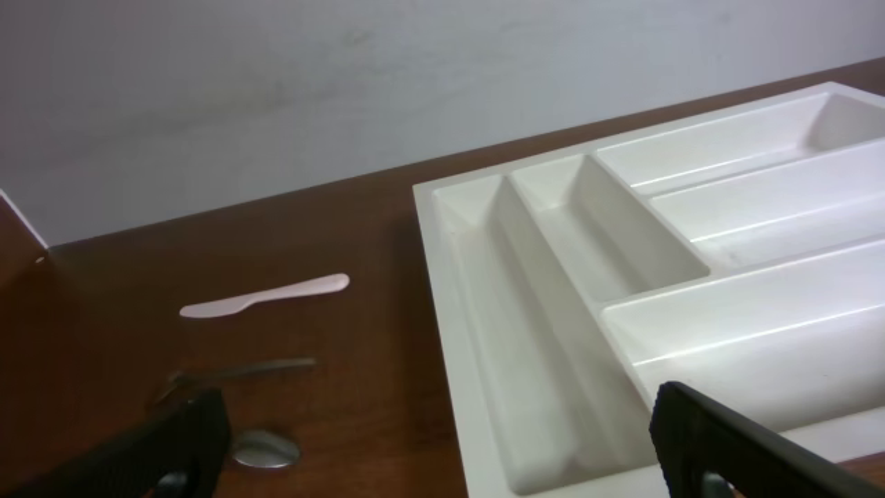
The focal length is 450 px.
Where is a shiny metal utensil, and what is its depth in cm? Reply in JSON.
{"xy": [263, 450], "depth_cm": 28.1}
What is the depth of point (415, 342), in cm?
34.0
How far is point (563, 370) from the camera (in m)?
0.295
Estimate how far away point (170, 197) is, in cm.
60.3
